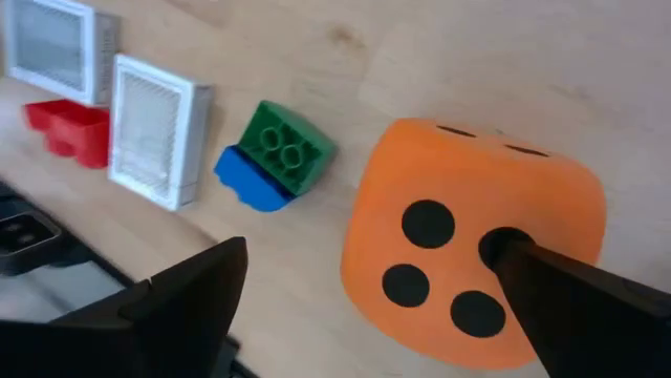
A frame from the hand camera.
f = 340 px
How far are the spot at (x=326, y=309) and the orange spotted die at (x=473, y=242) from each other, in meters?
0.149 meters.
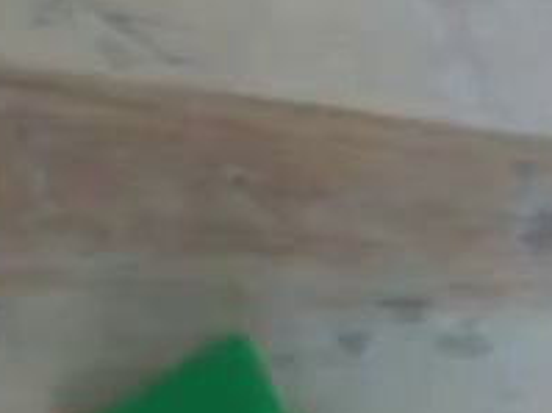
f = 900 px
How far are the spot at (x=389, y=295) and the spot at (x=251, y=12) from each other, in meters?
0.043 meters.
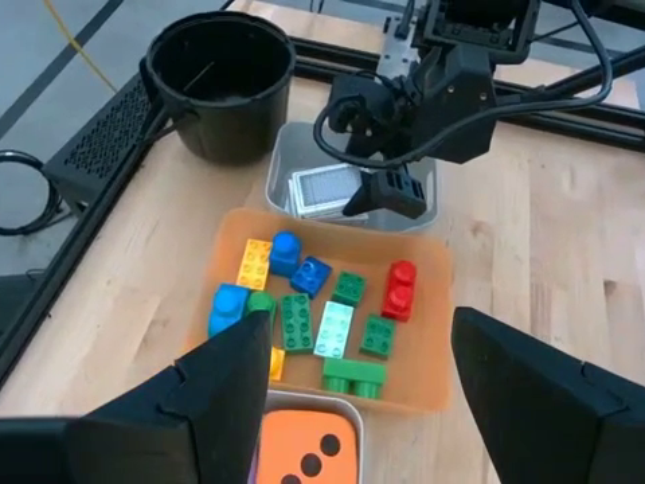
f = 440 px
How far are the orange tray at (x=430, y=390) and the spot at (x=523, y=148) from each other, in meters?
0.408 meters.
